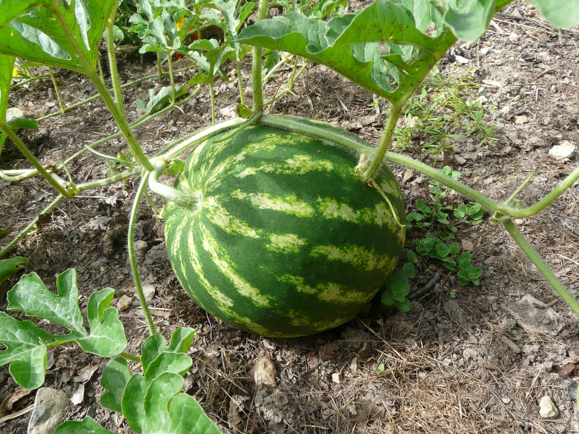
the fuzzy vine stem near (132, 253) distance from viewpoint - 49.0 centimetres
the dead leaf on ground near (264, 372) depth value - 52.7 centimetres
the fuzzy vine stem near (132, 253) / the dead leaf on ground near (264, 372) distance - 20.3 centimetres
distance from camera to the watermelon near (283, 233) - 43.0 centimetres
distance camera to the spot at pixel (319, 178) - 44.9 centimetres
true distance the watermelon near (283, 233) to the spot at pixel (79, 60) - 23.5 centimetres
